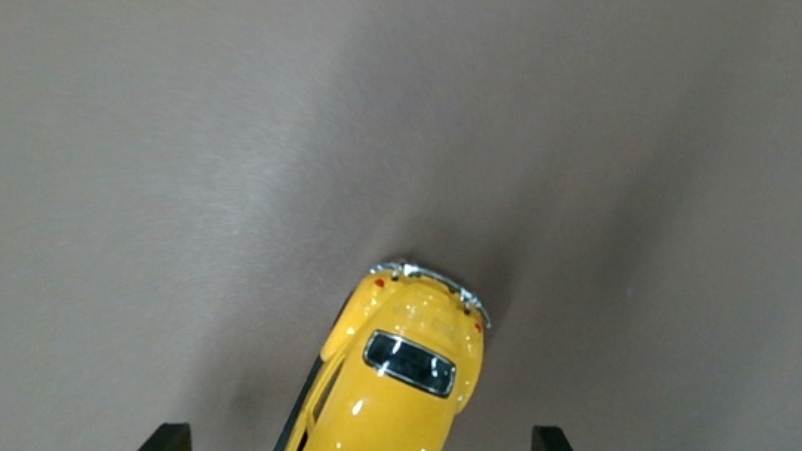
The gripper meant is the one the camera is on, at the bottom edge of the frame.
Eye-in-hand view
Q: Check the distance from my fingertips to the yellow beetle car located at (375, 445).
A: 0.021 m.
